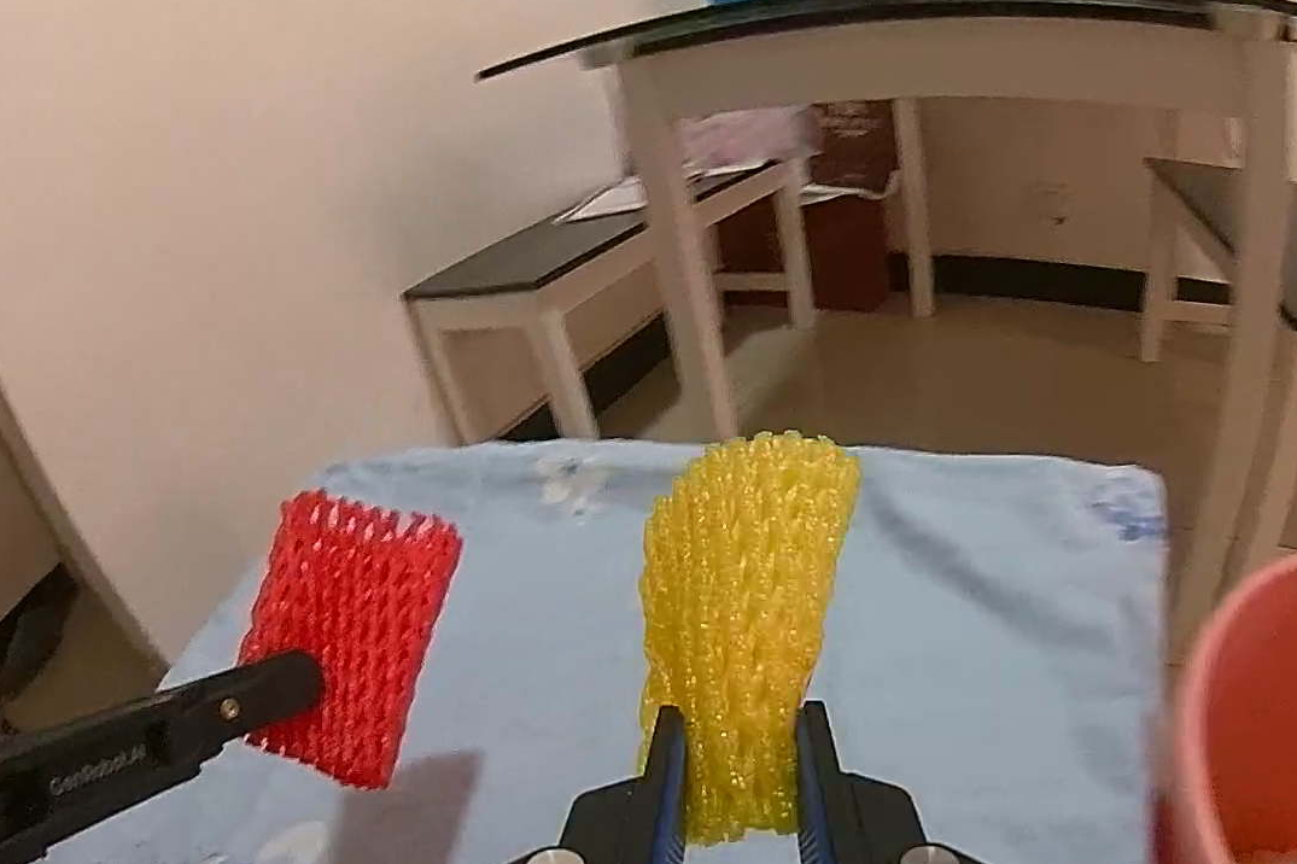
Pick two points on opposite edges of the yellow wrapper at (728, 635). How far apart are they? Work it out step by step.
Real size ≈ 3.3 cm
Edges: (644, 620), (819, 652)
Size in the image = √((819 - 644)² + (652 - 620)²) = 178 px
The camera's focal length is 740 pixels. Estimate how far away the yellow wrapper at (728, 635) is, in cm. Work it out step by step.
Depth = focal length × real size / size in the image = 740 × 3.3 / 178 = 13.7 cm
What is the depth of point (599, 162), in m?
1.429
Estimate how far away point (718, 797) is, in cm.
11.5
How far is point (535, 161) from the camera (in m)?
1.269
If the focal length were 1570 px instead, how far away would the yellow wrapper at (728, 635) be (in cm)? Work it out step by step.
Depth = focal length × real size / size in the image = 1570 × 3.3 / 178 = 29.1 cm
